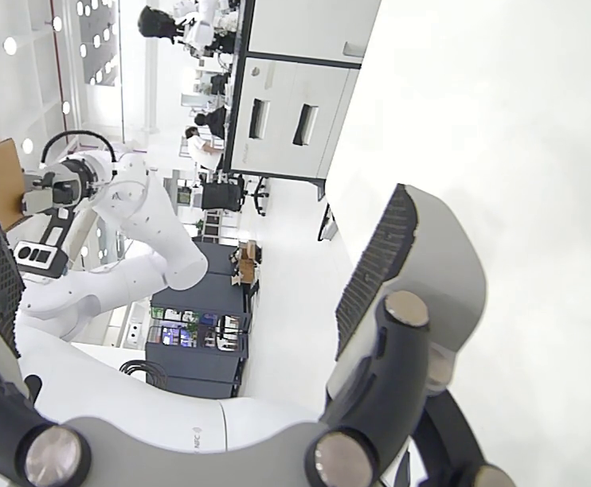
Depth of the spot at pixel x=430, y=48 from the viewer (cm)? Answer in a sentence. From where the picture was taken, the spot at pixel x=430, y=48 is about 50.9 centimetres away.
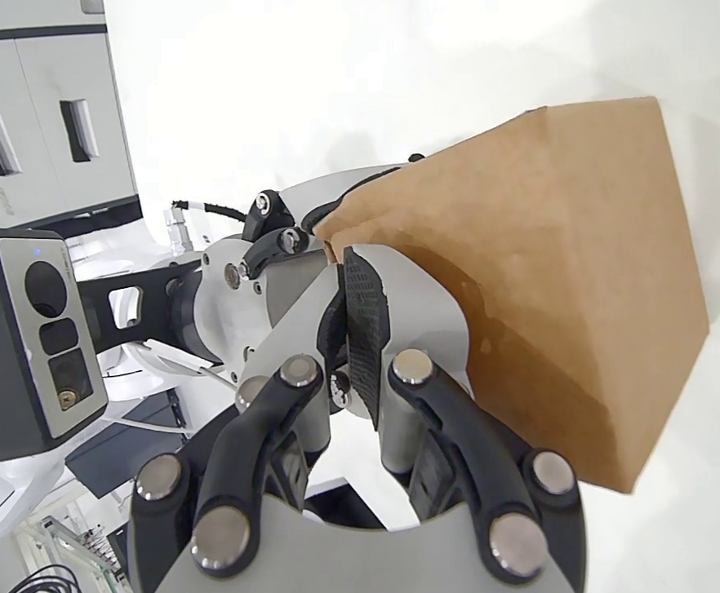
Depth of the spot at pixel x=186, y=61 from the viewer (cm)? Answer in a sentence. From where the picture was taken, the spot at pixel x=186, y=61 is about 31.7 centimetres away.
